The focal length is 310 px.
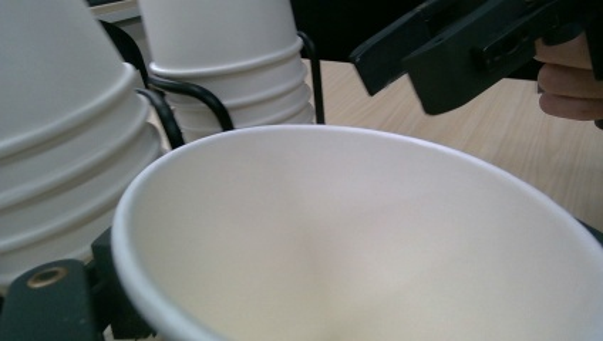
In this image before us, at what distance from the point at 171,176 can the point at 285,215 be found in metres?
0.035

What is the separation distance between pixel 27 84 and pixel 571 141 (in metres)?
0.381

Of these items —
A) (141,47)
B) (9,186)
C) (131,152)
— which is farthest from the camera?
(141,47)

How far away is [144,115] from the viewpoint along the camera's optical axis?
0.402 ft

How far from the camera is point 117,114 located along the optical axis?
10.9 cm

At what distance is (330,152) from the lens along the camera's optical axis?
0.092 m

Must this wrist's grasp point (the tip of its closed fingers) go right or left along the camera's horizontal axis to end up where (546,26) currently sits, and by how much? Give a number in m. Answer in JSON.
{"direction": "right", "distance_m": 0.070}

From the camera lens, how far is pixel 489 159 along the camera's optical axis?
27.5cm

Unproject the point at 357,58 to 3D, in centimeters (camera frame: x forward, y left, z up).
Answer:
(15.1, -2.7, 5.5)

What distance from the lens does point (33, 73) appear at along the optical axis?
0.087 meters

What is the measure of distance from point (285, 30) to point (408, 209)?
119mm

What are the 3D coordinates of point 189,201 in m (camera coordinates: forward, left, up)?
(0.076, 0.028, -0.007)

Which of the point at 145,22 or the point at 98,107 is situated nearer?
the point at 98,107

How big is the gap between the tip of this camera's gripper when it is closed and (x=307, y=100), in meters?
0.094

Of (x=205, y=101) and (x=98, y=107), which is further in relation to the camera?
(x=205, y=101)

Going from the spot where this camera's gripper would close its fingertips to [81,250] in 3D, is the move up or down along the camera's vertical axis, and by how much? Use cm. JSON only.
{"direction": "down", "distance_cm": 2.1}

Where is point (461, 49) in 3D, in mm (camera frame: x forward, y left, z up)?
(99, -52, 39)

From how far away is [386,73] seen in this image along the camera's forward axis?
0.516ft

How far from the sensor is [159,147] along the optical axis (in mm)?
134

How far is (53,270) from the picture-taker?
0.061 m

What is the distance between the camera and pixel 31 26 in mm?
86

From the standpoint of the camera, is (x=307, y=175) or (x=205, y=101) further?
(x=205, y=101)

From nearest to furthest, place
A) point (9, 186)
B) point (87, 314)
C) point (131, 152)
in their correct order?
1. point (87, 314)
2. point (9, 186)
3. point (131, 152)

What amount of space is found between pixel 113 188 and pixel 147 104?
0.040m

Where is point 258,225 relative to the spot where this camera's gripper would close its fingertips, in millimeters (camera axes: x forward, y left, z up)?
(-23, 22, -8)

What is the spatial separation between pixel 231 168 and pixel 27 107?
0.060 metres
